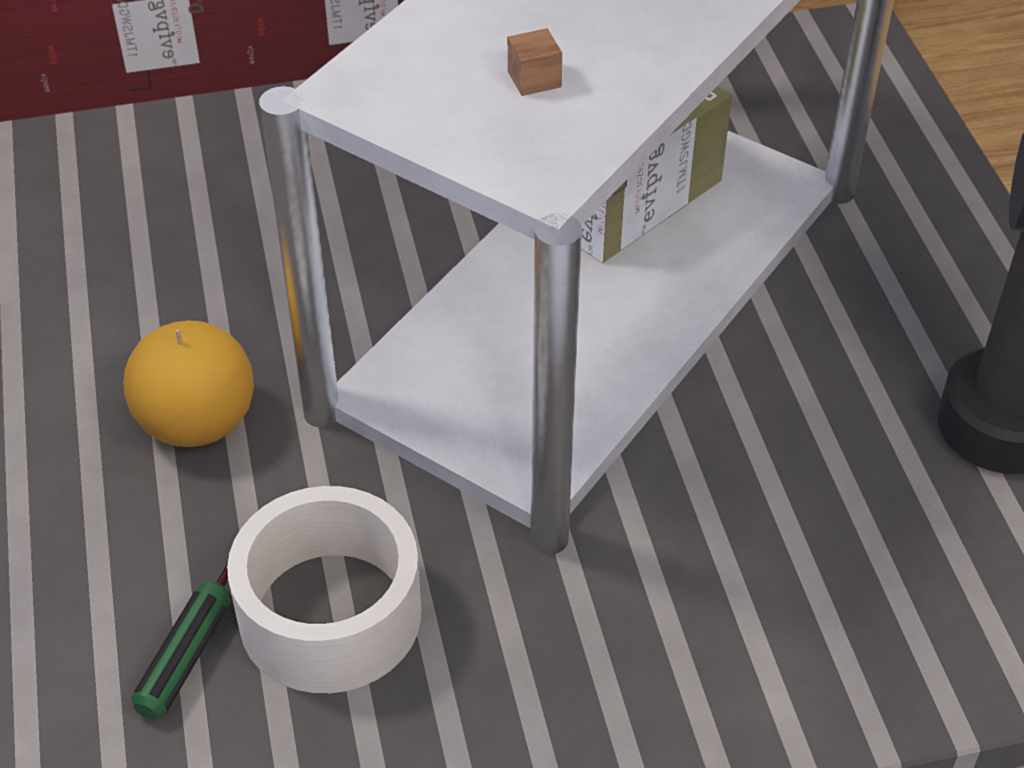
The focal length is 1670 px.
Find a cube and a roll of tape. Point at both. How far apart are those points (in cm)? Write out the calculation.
Cube: pixel (534, 62), depth ≈ 78.3 cm
Roll of tape: pixel (311, 537), depth ≈ 88.1 cm
Gap in the image plane ≈ 25.9 cm
Depth gap = 88.1 - 78.3 = 9.8 cm
Distance = sqrt(gap in the image plane^2 + depth gap^2) = sqrt(25.9^2 + 9.8^2) = 27.7 cm
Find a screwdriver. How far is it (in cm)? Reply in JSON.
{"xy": [181, 648], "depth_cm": 83.4}
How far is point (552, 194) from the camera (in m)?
0.748
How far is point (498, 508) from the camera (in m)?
0.914
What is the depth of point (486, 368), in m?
0.969
